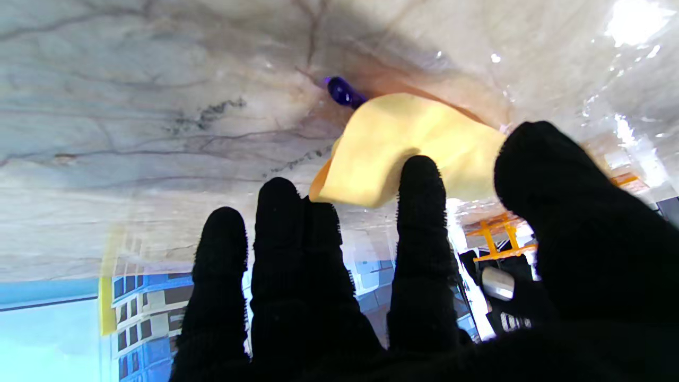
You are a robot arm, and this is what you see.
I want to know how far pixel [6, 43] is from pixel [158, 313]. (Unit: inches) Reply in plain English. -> The direct distance between pixel [6, 43] and pixel [158, 313] works out to 15.0 in.
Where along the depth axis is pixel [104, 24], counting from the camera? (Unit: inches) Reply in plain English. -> Seen from the camera, pixel [104, 24] lies at a depth of 2.7 in.
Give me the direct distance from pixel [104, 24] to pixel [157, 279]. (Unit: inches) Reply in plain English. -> The distance from pixel [104, 24] to pixel [157, 279] is 15.5 in.
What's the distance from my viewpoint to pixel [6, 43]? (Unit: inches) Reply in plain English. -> The depth of pixel [6, 43] is 2.6 in.
